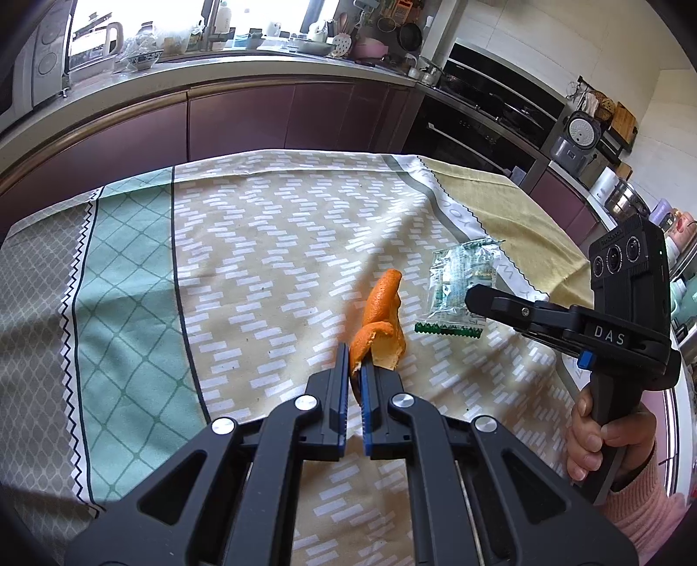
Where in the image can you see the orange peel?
[381,322]

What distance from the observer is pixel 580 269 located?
0.367 meters

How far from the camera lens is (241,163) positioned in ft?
0.801

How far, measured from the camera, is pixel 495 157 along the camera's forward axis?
1295 millimetres

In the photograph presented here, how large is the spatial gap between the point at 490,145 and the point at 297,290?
5.252 feet

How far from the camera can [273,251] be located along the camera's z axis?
192 millimetres

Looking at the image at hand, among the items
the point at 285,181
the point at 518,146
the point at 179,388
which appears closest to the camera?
the point at 179,388

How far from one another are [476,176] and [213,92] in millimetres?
572

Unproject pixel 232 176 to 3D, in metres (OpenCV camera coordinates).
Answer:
(-0.118, -0.104, 0.234)

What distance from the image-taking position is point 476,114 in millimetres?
1181

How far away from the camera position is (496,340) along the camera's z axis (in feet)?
0.654

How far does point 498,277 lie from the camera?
10.32 inches

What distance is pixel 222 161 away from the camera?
0.238m

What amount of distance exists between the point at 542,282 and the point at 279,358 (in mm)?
326

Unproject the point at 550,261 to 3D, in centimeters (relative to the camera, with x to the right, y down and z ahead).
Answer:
(31.7, -3.1, 34.2)

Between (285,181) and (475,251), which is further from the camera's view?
(285,181)

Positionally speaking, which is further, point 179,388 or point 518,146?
point 518,146

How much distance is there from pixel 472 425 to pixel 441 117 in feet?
5.468
